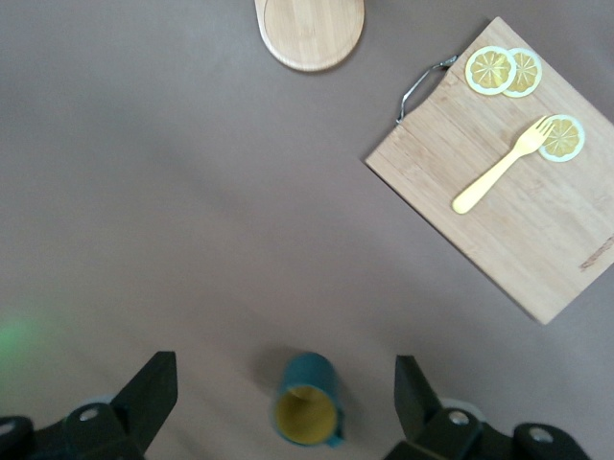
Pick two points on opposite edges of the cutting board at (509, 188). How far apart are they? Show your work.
Real span ≈ 23.9 cm
Endpoints: (456, 246), (588, 103)
Span in the image = √((588 - 456)² + (246 - 103)²) = 195 px
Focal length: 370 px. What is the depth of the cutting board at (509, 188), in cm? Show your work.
Depth = focal length · real span / span in the image = 370 · 23.9 / 195 = 45.3 cm
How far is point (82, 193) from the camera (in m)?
0.53
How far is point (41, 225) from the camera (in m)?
0.54
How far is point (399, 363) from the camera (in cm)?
14.9
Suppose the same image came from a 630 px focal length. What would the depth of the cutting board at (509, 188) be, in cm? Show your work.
Depth = focal length · real span / span in the image = 630 · 23.9 / 195 = 77.2 cm
